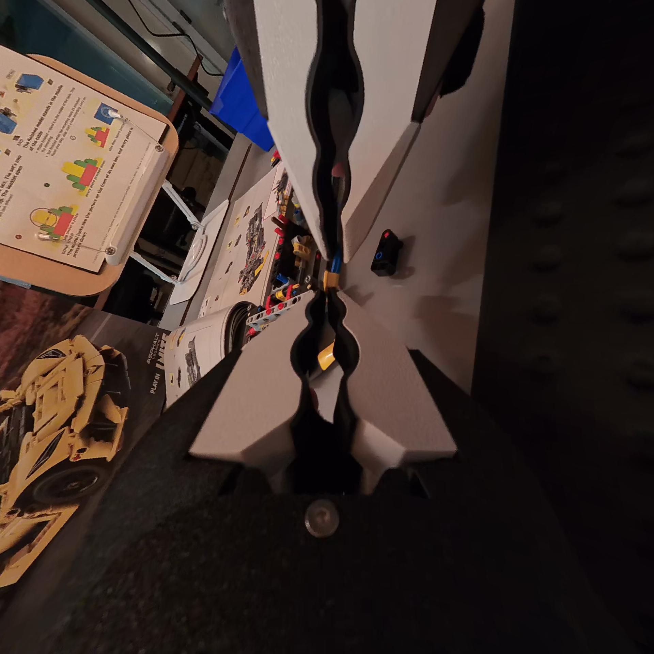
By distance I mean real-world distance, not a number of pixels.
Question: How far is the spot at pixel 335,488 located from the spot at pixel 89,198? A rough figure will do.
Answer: about 53 cm

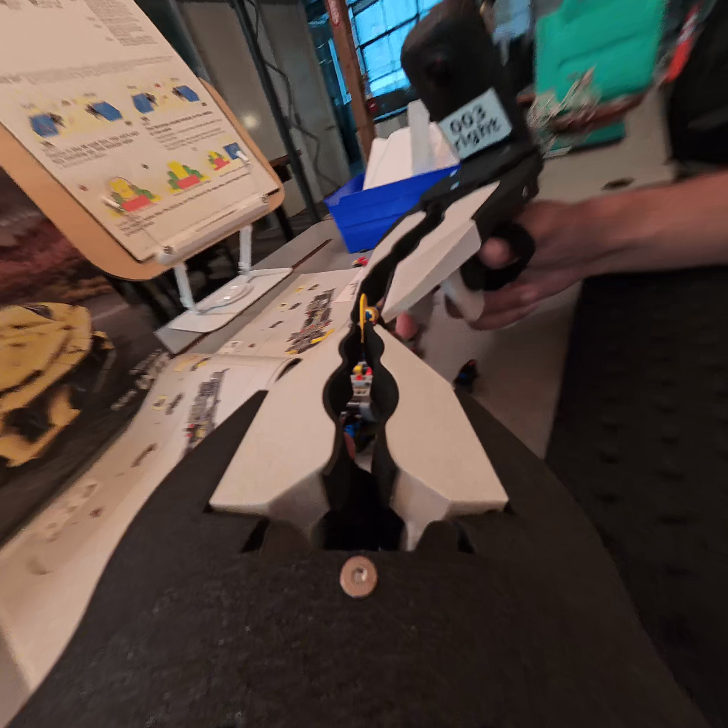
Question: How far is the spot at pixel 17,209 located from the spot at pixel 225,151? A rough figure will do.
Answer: about 31 cm

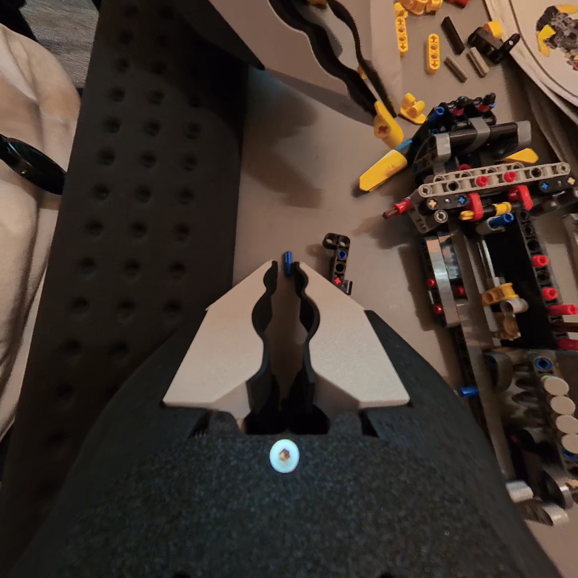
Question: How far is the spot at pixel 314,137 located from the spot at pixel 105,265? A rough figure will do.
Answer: about 16 cm

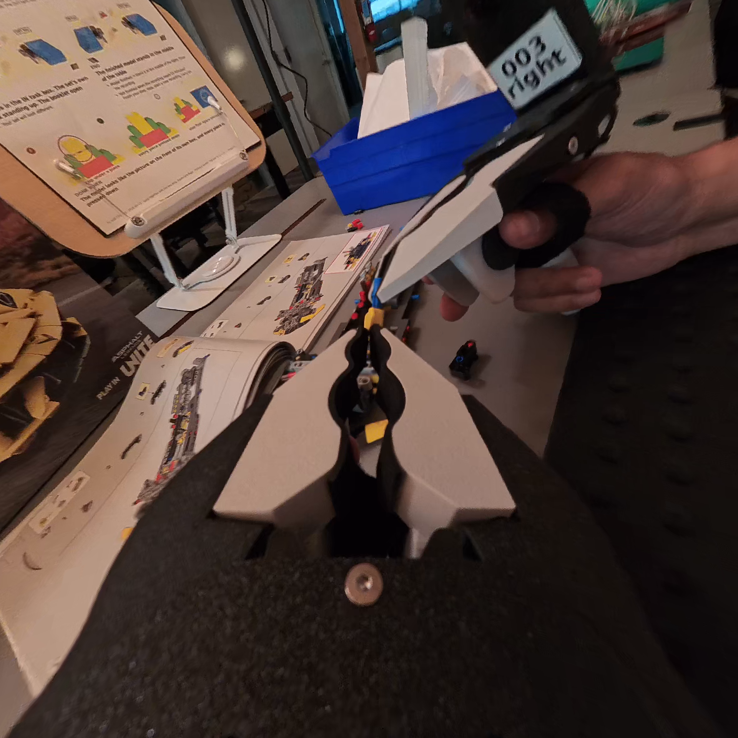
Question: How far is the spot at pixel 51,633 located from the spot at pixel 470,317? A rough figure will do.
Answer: about 38 cm

